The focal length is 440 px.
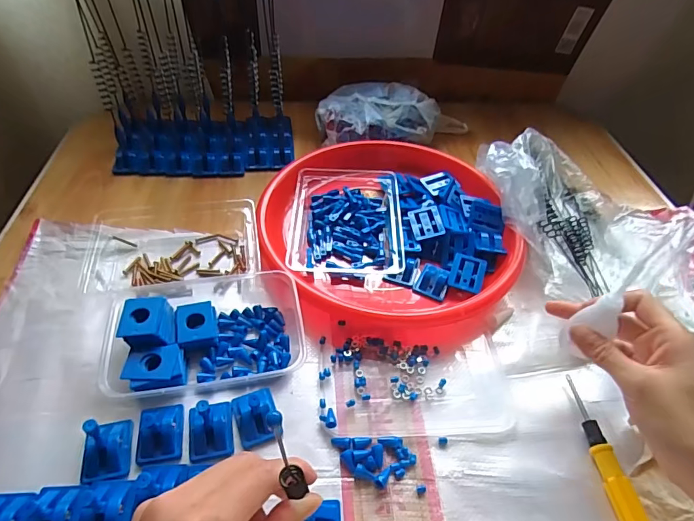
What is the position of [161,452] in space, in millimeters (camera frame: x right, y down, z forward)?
(-145, 150, 347)

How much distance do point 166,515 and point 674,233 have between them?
496 mm

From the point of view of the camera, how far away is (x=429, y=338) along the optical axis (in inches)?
17.17

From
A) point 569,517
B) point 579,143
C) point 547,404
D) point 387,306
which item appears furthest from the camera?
point 579,143

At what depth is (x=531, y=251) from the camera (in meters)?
0.49

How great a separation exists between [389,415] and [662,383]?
202mm

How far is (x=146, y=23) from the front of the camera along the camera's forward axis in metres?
0.56

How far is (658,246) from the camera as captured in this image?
1.472 feet

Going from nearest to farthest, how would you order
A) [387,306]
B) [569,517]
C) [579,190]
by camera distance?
[569,517]
[387,306]
[579,190]

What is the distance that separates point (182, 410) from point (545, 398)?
31.6 centimetres

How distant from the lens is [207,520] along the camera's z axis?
0.20 metres

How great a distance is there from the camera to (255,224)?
497 mm

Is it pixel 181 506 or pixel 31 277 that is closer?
pixel 181 506

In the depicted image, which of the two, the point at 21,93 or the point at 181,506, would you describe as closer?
the point at 181,506

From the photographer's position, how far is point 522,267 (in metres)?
0.48

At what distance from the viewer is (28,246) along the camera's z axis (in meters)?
0.49

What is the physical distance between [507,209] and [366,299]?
19.5cm

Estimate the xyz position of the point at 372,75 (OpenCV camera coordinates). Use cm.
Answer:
(4.5, -31.8, 76.5)

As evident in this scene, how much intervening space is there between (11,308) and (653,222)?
664 millimetres

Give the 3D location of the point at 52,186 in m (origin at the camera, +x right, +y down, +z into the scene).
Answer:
(-0.380, -0.095, 0.574)

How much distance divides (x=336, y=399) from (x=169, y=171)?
39.8 centimetres

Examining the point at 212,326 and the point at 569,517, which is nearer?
the point at 569,517

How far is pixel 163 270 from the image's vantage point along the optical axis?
48.1cm
